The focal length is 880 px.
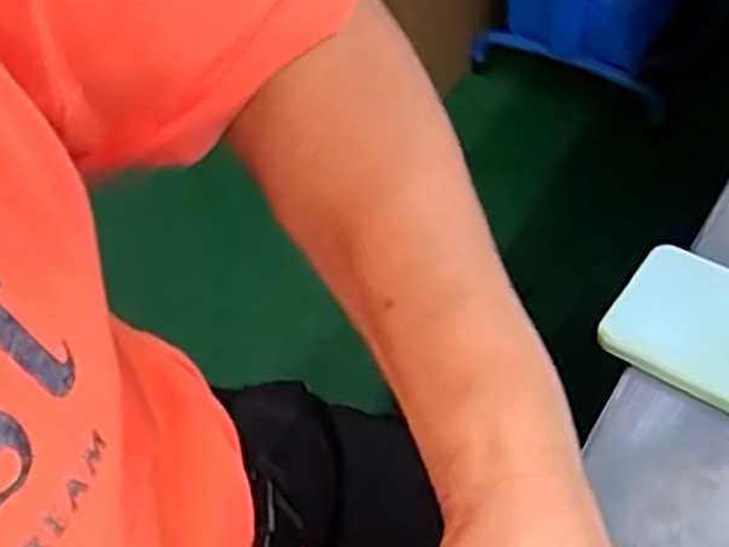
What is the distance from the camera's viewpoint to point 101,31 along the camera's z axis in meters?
0.228

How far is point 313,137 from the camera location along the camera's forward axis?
0.275 meters

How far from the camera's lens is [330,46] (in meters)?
0.273

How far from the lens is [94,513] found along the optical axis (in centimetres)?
22.8

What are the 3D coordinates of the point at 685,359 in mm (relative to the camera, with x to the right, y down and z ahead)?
(162, 44, 431)

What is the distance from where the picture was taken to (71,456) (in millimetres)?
215

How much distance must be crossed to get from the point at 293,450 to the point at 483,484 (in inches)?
9.47

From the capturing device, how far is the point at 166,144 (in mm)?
303

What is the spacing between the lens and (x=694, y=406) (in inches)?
16.47

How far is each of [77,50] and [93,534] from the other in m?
0.124

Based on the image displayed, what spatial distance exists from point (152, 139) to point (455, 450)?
0.493 ft

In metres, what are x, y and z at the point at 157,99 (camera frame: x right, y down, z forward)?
(-0.063, -0.054, 0.278)

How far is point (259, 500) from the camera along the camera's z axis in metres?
0.384

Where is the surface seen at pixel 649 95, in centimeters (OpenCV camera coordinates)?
(50.1, -31.2, 150.8)

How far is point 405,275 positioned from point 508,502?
68 millimetres

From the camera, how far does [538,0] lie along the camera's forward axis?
1.532 metres
